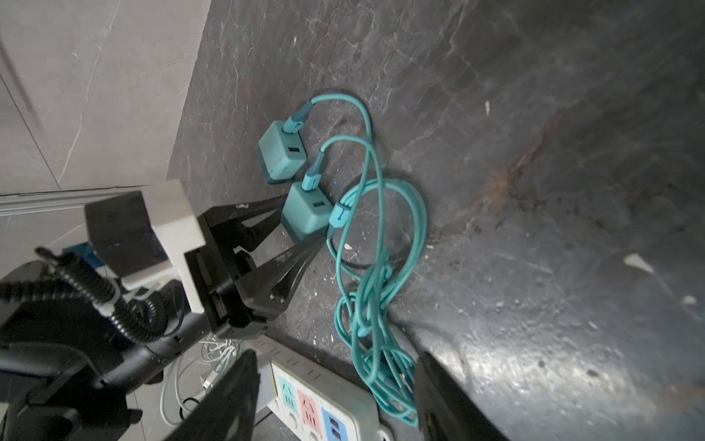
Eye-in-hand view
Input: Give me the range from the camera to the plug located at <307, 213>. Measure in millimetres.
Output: The plug located at <307, 213> is at a depth of 205 millimetres.
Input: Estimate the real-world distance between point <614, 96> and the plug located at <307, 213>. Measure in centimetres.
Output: As the crow flies, point <614, 96> to the plug located at <307, 213> is 17.6 centimetres.
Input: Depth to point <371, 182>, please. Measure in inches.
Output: In this image, the depth of point <371, 182> is roughly 7.1 inches.
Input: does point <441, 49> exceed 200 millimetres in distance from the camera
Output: No
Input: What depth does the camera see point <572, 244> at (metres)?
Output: The z-distance from the camera to point <572, 244> is 0.110 metres.
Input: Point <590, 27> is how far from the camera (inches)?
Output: The estimated depth of point <590, 27> from the camera is 3.8 inches.
